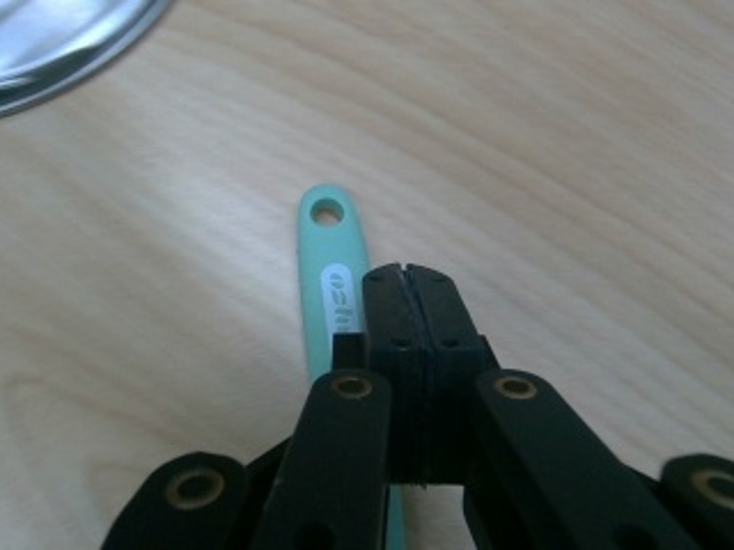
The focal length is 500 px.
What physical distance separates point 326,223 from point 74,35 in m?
0.090

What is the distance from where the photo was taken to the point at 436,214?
131 millimetres

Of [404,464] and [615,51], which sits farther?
[615,51]

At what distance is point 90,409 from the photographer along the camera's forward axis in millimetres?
111

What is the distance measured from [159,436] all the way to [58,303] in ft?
0.135

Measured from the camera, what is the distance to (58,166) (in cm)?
12.9

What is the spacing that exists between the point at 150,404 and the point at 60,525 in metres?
0.030

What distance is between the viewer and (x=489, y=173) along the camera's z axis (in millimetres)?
135

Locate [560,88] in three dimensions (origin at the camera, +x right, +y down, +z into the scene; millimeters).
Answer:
(56, -54, 144)

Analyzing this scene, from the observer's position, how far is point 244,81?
0.461 feet

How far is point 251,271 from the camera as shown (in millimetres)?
124

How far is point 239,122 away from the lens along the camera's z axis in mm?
136

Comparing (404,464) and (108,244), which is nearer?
(404,464)

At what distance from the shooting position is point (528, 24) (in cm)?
15.1

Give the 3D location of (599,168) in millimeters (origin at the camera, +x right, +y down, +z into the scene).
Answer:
(64, -29, 137)

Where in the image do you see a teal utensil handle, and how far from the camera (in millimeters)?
(331, 246), 115 millimeters

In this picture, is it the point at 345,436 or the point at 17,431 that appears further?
the point at 17,431

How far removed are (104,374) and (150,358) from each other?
0.035ft
